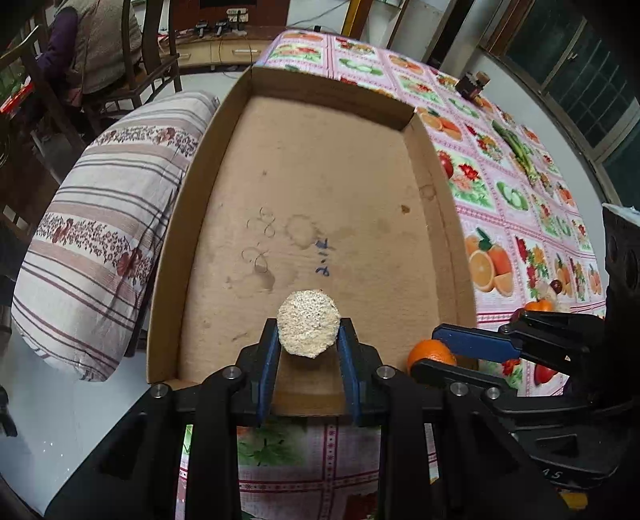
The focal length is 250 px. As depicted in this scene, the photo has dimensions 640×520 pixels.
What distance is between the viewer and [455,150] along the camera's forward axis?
0.944ft

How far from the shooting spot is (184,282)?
142 millimetres

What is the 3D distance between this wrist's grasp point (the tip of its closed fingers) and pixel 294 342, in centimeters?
2.3

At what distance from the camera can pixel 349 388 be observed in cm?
8.0

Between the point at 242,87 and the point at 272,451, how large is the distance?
316mm

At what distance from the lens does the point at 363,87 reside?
0.225 metres

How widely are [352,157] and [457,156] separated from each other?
0.188 metres

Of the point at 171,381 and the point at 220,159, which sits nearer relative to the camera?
the point at 171,381

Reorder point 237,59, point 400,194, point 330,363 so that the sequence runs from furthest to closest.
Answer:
point 237,59 > point 400,194 > point 330,363

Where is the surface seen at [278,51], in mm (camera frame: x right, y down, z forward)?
(-53, -375, 317)

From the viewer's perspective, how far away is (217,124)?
0.166 m

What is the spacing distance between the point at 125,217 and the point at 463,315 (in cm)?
49.8

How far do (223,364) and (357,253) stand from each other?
0.122 metres

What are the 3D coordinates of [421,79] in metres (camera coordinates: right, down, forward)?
(0.251, -0.403, 0.387)

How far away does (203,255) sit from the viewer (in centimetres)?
15.8

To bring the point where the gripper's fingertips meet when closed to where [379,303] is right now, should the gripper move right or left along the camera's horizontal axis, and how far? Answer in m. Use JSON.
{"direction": "right", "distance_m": 0.053}

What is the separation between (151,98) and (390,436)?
1.359m

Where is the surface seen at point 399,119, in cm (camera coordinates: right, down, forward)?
(11.5, -17.8, 25.5)

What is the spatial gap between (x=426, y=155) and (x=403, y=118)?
0.070m

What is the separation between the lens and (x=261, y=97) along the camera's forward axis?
236 mm

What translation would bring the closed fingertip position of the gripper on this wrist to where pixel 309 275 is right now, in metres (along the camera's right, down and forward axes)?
(0.001, -0.026, 0.038)

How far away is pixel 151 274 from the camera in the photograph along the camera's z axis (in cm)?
40.0

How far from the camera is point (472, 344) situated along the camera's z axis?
117 mm

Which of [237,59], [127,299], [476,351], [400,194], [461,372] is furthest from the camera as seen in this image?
[237,59]

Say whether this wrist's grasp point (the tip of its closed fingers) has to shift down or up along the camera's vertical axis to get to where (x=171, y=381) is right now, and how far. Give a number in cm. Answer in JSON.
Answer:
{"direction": "down", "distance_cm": 3.4}

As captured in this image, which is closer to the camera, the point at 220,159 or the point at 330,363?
the point at 330,363
